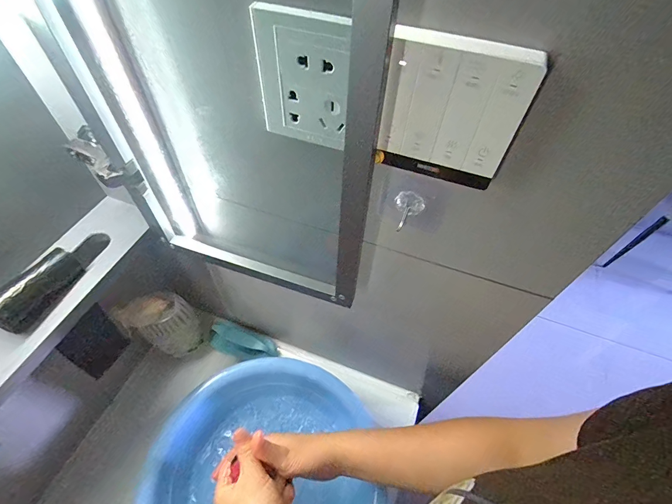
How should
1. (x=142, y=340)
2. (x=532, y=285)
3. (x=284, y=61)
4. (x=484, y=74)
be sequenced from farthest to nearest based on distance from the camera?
(x=142, y=340) > (x=532, y=285) > (x=284, y=61) > (x=484, y=74)

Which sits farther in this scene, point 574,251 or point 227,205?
point 227,205

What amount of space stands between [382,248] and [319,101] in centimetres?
16.3

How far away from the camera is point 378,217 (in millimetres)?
324

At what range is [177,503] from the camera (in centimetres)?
50.3

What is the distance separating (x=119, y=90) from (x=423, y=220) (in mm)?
281

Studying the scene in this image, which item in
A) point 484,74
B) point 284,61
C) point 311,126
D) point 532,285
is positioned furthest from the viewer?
point 532,285

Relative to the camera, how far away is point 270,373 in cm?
56.9

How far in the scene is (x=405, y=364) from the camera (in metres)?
0.63

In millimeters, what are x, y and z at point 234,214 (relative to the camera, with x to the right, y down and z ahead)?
(-115, -42, 398)

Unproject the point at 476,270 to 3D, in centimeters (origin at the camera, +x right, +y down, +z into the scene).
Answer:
(13.3, 1.7, 33.1)

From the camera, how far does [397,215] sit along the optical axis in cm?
31.5

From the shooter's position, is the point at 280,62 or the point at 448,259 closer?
the point at 280,62

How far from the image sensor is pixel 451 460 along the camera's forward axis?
37.4 cm

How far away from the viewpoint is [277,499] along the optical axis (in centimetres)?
36.2

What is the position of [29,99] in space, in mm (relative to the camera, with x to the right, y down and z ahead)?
(-296, -147, 339)

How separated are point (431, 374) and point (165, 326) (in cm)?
45.4

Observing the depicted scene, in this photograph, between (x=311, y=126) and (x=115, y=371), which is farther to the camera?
(x=115, y=371)

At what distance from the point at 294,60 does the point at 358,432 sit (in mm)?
398

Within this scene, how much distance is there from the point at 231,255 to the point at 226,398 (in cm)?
29.0

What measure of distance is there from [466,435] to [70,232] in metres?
0.51

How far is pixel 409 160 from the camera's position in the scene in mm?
248

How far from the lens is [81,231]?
16.45 inches
